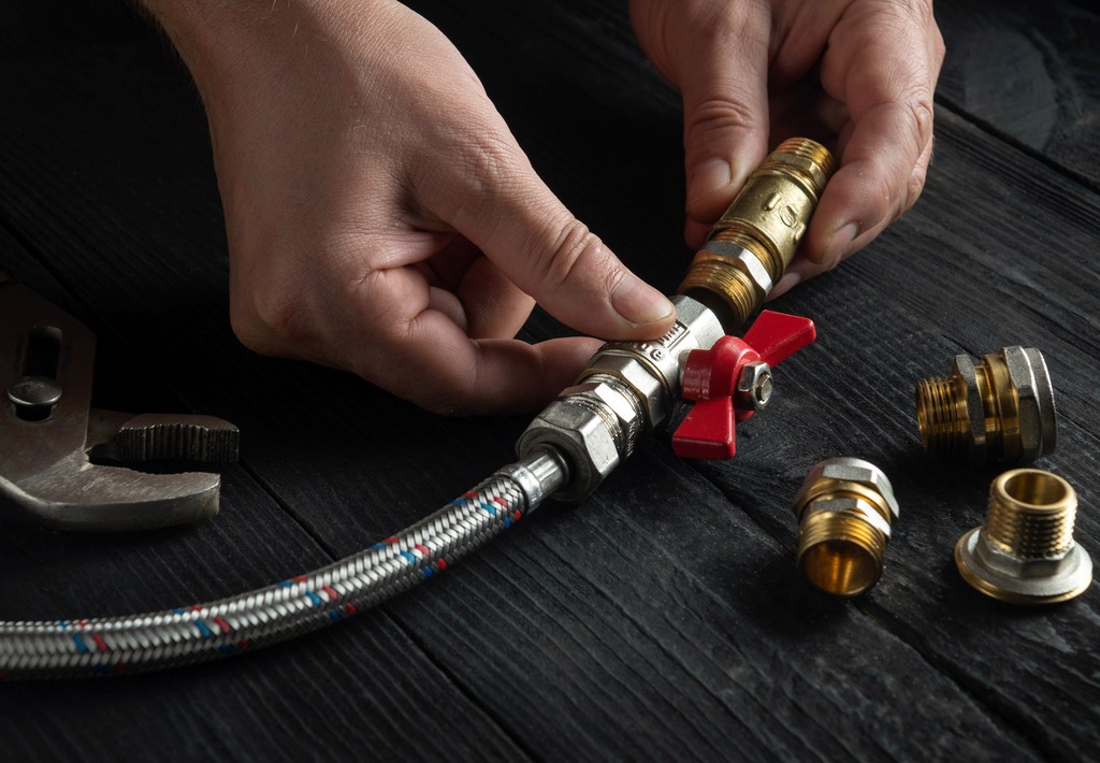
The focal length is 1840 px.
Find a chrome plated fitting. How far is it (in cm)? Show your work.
Location: (620, 399)
Opposite edges: (555, 495), (707, 311)
Size in the image = √((707 − 555)² + (495 − 311)²) = 239 px
Real size ≈ 5.8 cm
Distance = focal length × real size / size in the image = 1840 × 5.8 / 239 = 44.7 cm
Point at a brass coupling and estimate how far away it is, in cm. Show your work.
Location: (758, 232)
Opposite edges: (712, 310), (815, 142)
Size in the image = √((815 − 712)² + (310 − 142)²) = 197 px
Real size ≈ 5.3 cm
Distance = focal length × real size / size in the image = 1840 × 5.3 / 197 = 49.5 cm
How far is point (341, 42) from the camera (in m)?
0.460
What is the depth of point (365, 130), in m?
0.452
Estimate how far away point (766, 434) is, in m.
0.475
